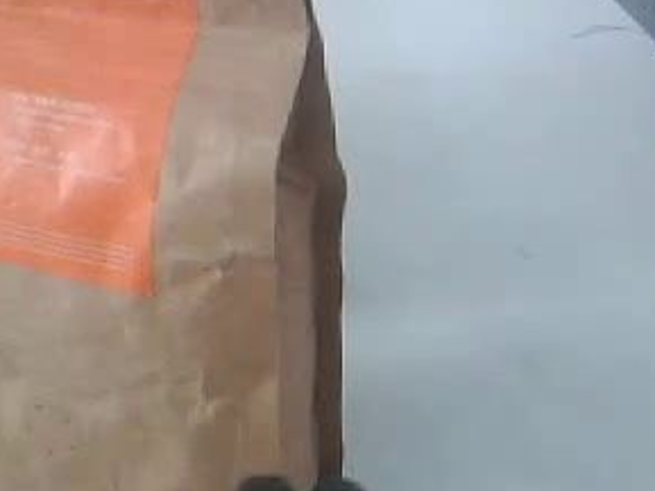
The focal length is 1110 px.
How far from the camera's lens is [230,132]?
0.25 m

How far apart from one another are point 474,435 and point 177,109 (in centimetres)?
16.9

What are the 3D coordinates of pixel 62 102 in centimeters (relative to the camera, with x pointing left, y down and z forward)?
(6.4, -3.4, 26.8)

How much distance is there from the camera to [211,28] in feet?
0.82

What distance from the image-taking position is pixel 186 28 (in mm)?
254

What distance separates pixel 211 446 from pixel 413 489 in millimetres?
92

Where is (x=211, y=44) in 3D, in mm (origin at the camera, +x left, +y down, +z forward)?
(26, -45, 251)

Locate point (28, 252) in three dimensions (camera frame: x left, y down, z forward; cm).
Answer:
(7.5, 0.2, 27.8)

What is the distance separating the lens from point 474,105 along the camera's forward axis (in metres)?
0.55

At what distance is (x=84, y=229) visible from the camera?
0.27 meters

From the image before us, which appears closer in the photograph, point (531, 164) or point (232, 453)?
point (232, 453)

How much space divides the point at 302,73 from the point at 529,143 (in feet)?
0.97

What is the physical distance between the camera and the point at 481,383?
0.39 meters

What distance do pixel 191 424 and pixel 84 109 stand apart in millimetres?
82

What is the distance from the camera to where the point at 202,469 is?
0.28 metres

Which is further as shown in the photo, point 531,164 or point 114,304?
point 531,164

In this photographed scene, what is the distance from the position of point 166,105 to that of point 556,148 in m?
0.30

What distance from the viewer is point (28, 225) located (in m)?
0.28

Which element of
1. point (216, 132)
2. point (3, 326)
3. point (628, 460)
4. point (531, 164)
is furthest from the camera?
point (531, 164)

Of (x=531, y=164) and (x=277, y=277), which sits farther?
(x=531, y=164)

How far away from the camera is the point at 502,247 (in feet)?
1.48

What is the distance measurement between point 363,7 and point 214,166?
1.420 feet

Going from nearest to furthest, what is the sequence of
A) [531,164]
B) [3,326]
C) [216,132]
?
[216,132] → [3,326] → [531,164]
